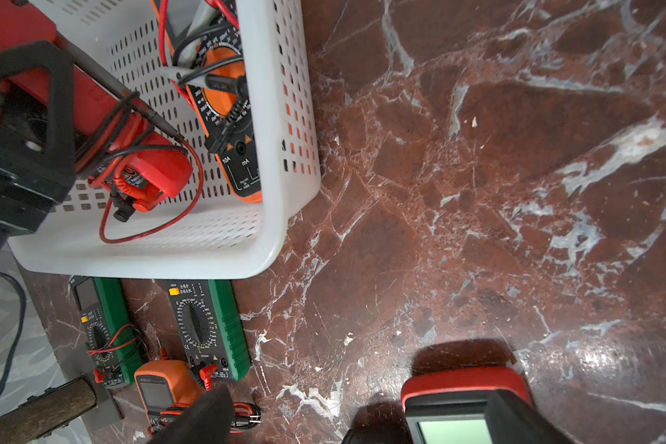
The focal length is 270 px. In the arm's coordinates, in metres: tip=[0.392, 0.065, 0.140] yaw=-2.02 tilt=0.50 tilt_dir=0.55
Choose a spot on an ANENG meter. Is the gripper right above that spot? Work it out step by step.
ANENG meter: pixel (443, 398)
Going straight down, the gripper lands at: (429, 281)
Gap right in the image ≈ 0.018 m
Gap up in the image ≈ -0.070 m
Image right, in the arm's axes = (cos(yaw), sin(yaw)) = (cos(-2.02), sin(-2.02)) = (-0.434, -0.901)
Image up, in the arm's axes = (-sin(yaw), cos(yaw)) = (0.901, -0.434)
Move = gap right · image right + gap up · image up = 0.018 · (-0.434, -0.901) + (-0.070) · (0.901, -0.434) = (-0.071, 0.014) m
Goal = tip + move = (0.392, 0.065) + (-0.071, 0.014) = (0.321, 0.079) m
Distance to move = √((-0.071)² + 0.014²) = 0.072 m
Lined up (within 0.02 m)? 0.072 ≥ 0.02, so no
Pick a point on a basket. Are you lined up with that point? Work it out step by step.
Basket: pixel (230, 247)
Going straight down, the gripper lands at: (429, 281)
Gap right in the image ≈ -0.098 m
Gap up in the image ≈ 0.036 m
Image right, in the arm's axes = (cos(yaw), sin(yaw)) = (cos(-2.02), sin(-2.02)) = (-0.434, -0.901)
Image up, in the arm's axes = (-sin(yaw), cos(yaw)) = (0.901, -0.434)
Move = gap right · image right + gap up · image up = -0.098 · (-0.434, -0.901) + 0.036 · (0.901, -0.434) = (0.075, 0.073) m
Goal = tip + move = (0.392, 0.065) + (0.075, 0.073) = (0.467, 0.138) m
Distance to move = √(0.075² + 0.073²) = 0.105 m
Lined up (within 0.02 m)? 0.105 ≥ 0.02, so no
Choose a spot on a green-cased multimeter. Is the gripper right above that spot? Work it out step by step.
Green-cased multimeter: pixel (202, 300)
Going straight down, the gripper lands at: (429, 281)
Gap right in the image ≈ -0.231 m
Gap up in the image ≈ -0.045 m
Image right, in the arm's axes = (cos(yaw), sin(yaw)) = (cos(-2.02), sin(-2.02)) = (-0.434, -0.901)
Image up, in the arm's axes = (-sin(yaw), cos(yaw)) = (0.901, -0.434)
Move = gap right · image right + gap up · image up = -0.231 · (-0.434, -0.901) + (-0.045) · (0.901, -0.434) = (0.060, 0.228) m
Goal = tip + move = (0.392, 0.065) + (0.060, 0.228) = (0.452, 0.293) m
Distance to move = √(0.060² + 0.228²) = 0.236 m
Lined up (within 0.02 m)? 0.236 ≥ 0.02, so no
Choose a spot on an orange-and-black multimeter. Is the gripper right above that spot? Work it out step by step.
Orange-and-black multimeter: pixel (168, 385)
Going straight down, the gripper lands at: (429, 281)
Gap right in the image ≈ -0.288 m
Gap up in the image ≈ -0.148 m
Image right, in the arm's axes = (cos(yaw), sin(yaw)) = (cos(-2.02), sin(-2.02)) = (-0.434, -0.901)
Image up, in the arm's axes = (-sin(yaw), cos(yaw)) = (0.901, -0.434)
Move = gap right · image right + gap up · image up = -0.288 · (-0.434, -0.901) + (-0.148) · (0.901, -0.434) = (-0.008, 0.324) m
Goal = tip + move = (0.392, 0.065) + (-0.008, 0.324) = (0.384, 0.389) m
Distance to move = √((-0.008)² + 0.324²) = 0.324 m
Lined up (within 0.02 m)? 0.324 ≥ 0.02, so no
